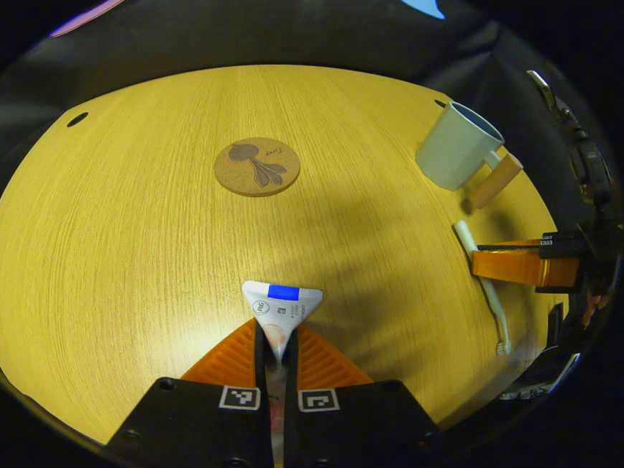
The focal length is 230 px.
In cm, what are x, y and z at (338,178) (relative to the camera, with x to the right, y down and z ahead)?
(2.6, -6.1, 21.7)

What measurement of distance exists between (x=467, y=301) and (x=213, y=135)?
0.336m

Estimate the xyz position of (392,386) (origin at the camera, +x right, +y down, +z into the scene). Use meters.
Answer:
(0.035, 0.069, 0.070)

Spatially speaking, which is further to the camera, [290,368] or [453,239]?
[453,239]

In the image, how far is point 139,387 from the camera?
3.79 inches

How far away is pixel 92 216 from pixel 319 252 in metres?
0.223

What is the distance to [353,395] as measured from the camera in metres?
0.066

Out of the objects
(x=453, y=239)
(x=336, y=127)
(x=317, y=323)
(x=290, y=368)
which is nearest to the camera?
(x=290, y=368)

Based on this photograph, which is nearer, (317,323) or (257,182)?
(317,323)

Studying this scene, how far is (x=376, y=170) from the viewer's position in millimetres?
233

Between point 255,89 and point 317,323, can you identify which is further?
point 255,89

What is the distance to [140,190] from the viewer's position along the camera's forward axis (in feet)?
0.568

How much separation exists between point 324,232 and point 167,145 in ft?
0.678

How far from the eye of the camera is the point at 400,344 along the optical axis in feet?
0.495

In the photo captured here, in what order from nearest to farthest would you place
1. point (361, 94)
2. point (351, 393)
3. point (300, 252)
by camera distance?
1. point (351, 393)
2. point (300, 252)
3. point (361, 94)

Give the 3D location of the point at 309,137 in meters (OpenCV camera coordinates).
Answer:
(0.000, -0.125, 0.242)

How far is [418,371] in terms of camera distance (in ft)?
0.464

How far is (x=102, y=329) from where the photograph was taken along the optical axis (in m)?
0.109

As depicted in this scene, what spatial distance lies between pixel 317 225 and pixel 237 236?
0.214ft

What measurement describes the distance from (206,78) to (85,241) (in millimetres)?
389

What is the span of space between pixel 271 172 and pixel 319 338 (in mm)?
162

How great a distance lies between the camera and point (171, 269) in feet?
0.487

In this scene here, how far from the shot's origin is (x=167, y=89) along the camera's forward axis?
0.896ft
